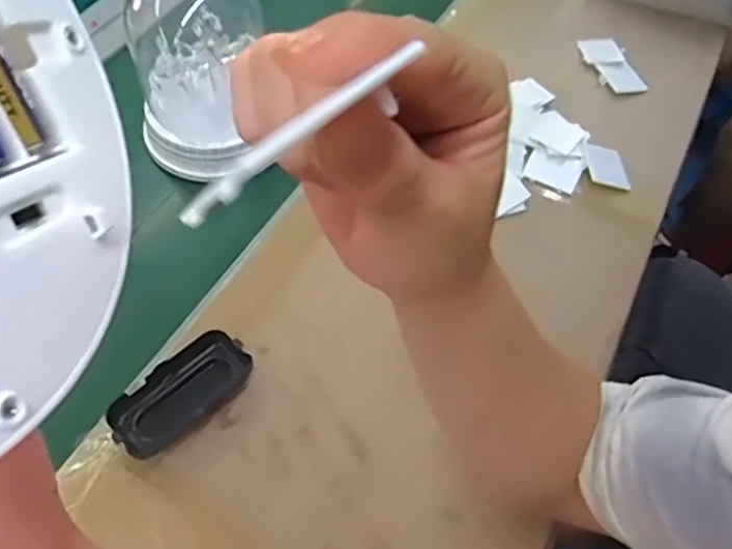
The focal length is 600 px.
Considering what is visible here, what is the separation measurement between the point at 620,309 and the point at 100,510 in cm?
46.4

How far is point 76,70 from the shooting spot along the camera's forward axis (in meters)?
0.17

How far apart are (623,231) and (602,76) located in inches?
9.11

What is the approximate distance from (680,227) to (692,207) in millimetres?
63

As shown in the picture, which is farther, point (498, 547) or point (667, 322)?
point (667, 322)

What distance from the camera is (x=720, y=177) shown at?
1.00 metres

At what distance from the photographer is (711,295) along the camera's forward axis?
0.58 metres

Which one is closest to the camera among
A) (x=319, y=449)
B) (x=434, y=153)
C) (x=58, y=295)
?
(x=58, y=295)

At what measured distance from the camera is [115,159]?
0.581 ft

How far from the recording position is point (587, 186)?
24.18 inches

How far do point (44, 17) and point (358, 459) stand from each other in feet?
1.22

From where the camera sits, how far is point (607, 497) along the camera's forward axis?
1.129 feet

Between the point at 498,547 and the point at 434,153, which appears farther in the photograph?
the point at 498,547

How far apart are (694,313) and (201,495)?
47.7 centimetres

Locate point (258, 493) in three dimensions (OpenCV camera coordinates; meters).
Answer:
(-0.080, 0.163, 0.445)

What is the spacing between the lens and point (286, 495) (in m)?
0.45

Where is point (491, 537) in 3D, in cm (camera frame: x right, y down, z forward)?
(8.9, 18.5, 41.9)

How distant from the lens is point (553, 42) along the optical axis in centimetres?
73.1

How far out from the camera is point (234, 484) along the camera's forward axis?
0.45 meters

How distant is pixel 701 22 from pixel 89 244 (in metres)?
0.84

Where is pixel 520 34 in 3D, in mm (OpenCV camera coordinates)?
(196, -304, 753)

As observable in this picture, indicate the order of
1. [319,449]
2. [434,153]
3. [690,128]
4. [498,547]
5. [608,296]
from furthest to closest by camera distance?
[690,128] → [608,296] → [319,449] → [498,547] → [434,153]

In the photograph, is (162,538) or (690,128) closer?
(162,538)
